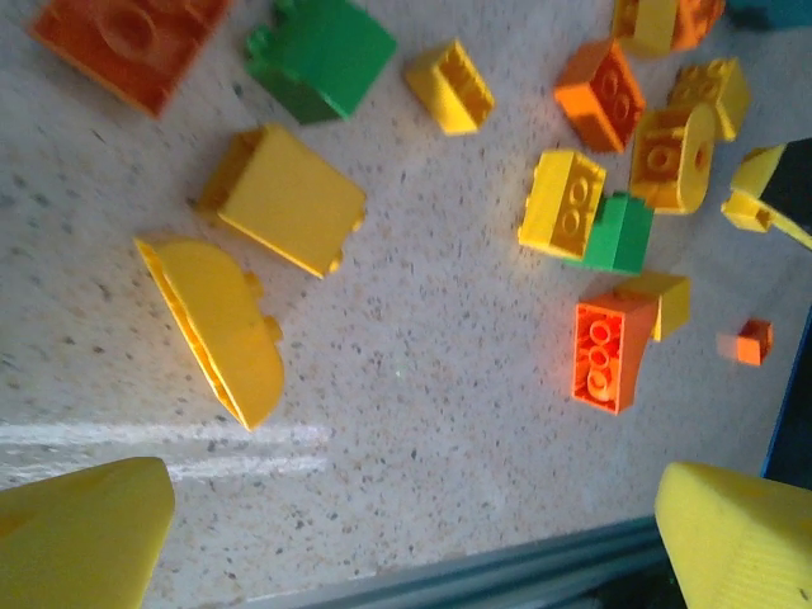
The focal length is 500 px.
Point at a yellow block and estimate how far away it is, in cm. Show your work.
Pixel: (286, 197)
Endpoints: (220, 158), (351, 231)
Apparent span = √((351 − 220)² + (231 − 158)²) = 150 px
True span ≈ 4.7 cm
Depth = focal length × true span ÷ apparent span = 500 × 4.7 ÷ 150 = 15.7 cm
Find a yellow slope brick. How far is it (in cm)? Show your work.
Pixel: (216, 330)
Endpoints: (182, 237), (272, 409)
Apparent span = √((272 − 182)² + (409 − 237)²) = 194 px
True span ≈ 5.9 cm
Depth = focal length × true span ÷ apparent span = 500 × 5.9 ÷ 194 = 15.2 cm
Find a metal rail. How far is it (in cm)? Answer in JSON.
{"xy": [508, 565], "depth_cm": 31.3}
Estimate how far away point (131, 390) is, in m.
0.16
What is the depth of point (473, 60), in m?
0.22
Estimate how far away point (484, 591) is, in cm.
30.2
